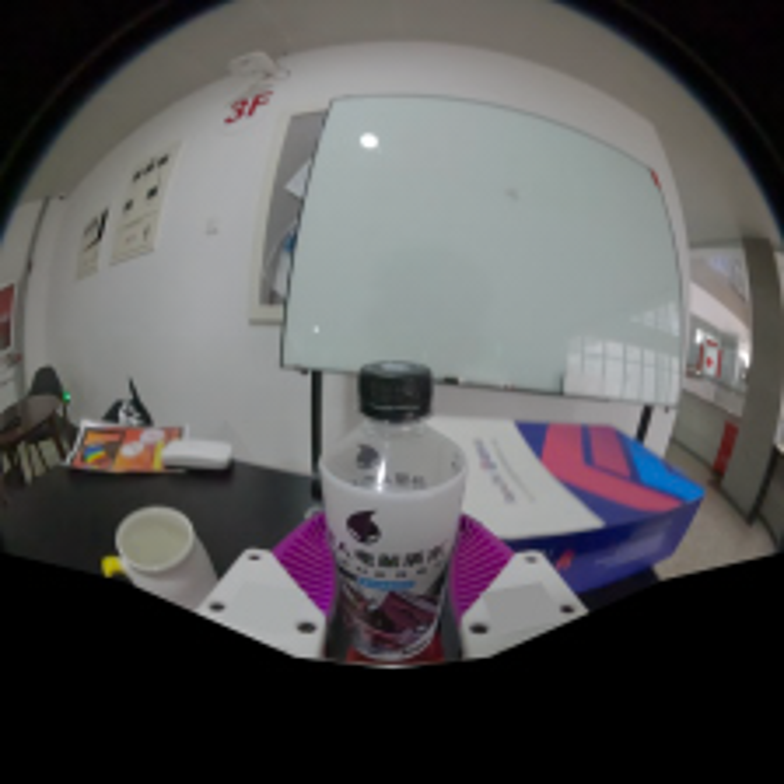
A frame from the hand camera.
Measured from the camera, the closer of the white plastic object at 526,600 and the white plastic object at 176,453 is the white plastic object at 526,600.
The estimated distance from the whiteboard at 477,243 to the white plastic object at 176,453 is 30.2 inches.
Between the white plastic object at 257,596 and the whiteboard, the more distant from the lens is the whiteboard.
